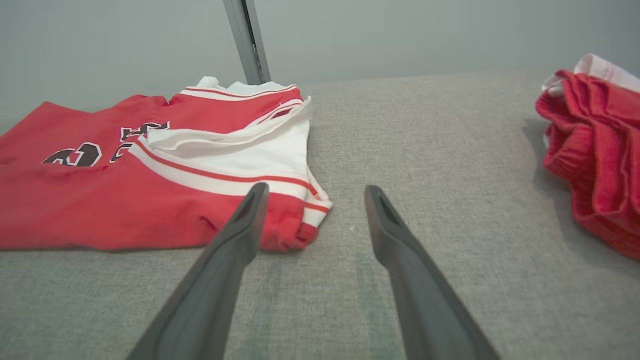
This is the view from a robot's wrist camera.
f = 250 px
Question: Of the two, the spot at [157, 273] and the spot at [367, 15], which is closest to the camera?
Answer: Looking at the spot at [157, 273] and the spot at [367, 15], the camera sits closer to the spot at [157, 273].

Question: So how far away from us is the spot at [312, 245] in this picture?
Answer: From the lens, the spot at [312, 245] is about 14.0 centimeters away.

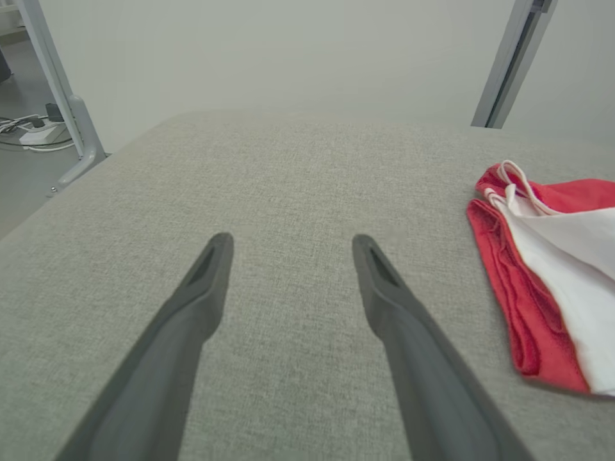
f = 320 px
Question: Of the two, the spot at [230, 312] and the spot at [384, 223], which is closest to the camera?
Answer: Looking at the spot at [230, 312] and the spot at [384, 223], the camera sits closer to the spot at [230, 312].

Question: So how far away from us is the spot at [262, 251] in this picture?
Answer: From the lens, the spot at [262, 251] is about 21.1 centimeters away.

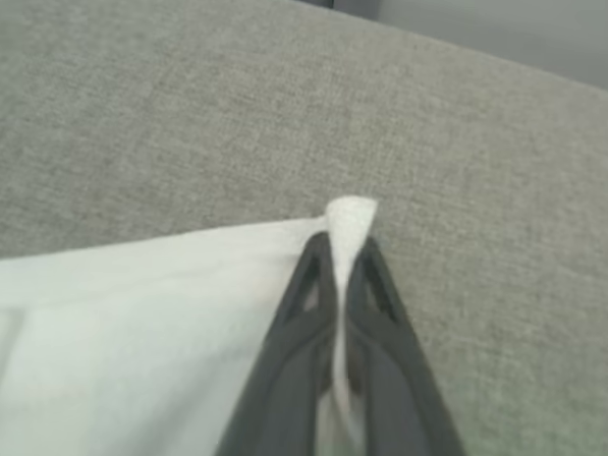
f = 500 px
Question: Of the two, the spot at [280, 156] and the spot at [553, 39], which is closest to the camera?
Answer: Looking at the spot at [280, 156] and the spot at [553, 39], the camera sits closer to the spot at [280, 156].

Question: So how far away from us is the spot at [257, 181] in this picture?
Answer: From the lens, the spot at [257, 181] is about 11.9 centimeters away.

